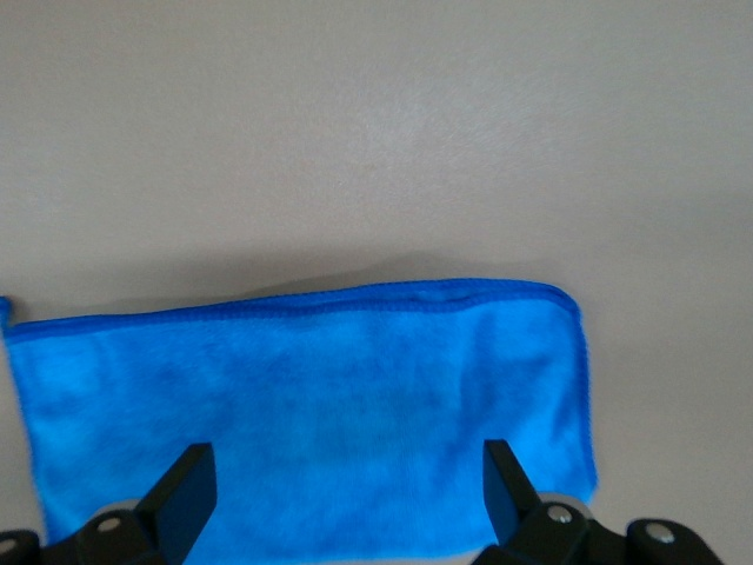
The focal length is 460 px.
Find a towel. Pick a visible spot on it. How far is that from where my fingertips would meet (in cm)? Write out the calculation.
Where the fingertips would meet: at (349, 450), depth: about 16.4 cm
Towel: at (307, 400), depth: about 23.0 cm
Forward = object depth - fingertip depth = 23.0 - 16.4 = 6.6 cm
Right of the fingertips: about -2.5 cm
Down from the fingertips: about -0.1 cm
Total distance = sqrt(forward^2 + right^2 + down^2) = sqrt(6.6^2 + (-2.5)^2 + (-0.1)^2) = 7.1 cm
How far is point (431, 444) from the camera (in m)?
0.235
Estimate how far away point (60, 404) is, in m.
0.226
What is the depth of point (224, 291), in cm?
22.7
